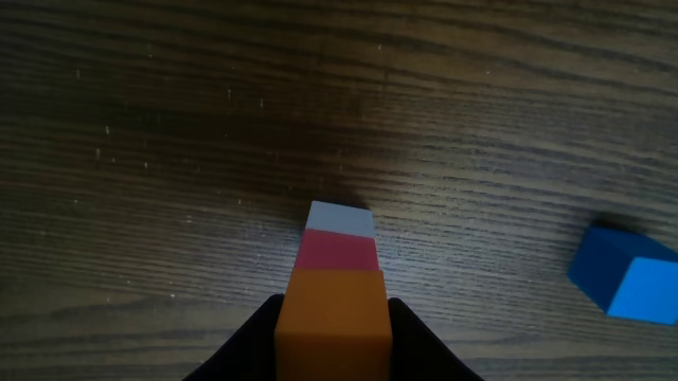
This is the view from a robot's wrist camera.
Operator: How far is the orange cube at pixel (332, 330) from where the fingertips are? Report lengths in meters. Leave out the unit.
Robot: 0.020
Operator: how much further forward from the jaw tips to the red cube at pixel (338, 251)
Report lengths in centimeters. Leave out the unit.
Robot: 2.2
